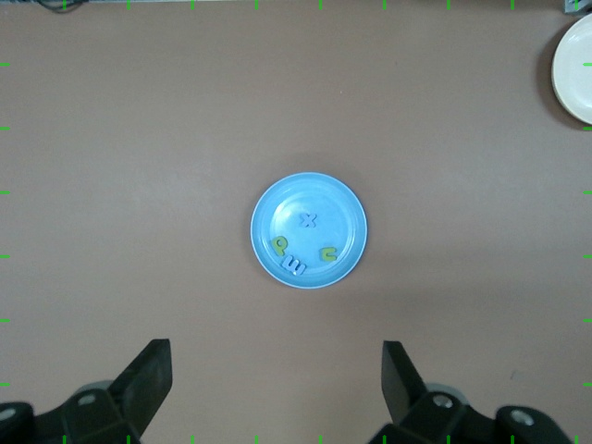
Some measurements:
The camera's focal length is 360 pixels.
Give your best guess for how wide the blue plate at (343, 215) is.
About 20.1 centimeters.
